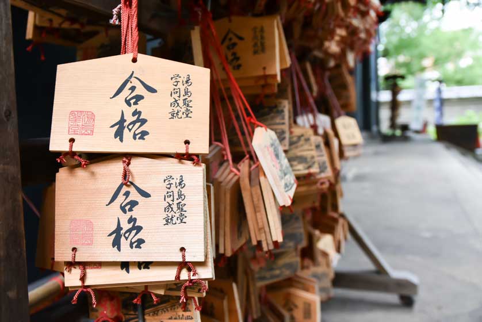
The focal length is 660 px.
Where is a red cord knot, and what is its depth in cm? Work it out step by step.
Location: (84, 288)
Edge pixels: (79, 264), (92, 306)
Span in pixels = sqrt((92 - 79)^2 + (306 - 264)^2) = 44 px
True span ≈ 4.1 cm
Depth = focal length * true span / span in pixels = 660 * 4.1 / 44 = 61.5 cm
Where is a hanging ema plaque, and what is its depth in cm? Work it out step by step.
Location: (130, 106)
Edge pixels: (53, 106), (209, 106)
Span in pixels = 209 - 53 = 156 px
True span ≈ 14.3 cm
Depth = focal length * true span / span in pixels = 660 * 14.3 / 156 = 60.5 cm
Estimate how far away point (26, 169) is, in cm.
76.6
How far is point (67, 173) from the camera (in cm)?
60.9
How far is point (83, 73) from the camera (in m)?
0.603
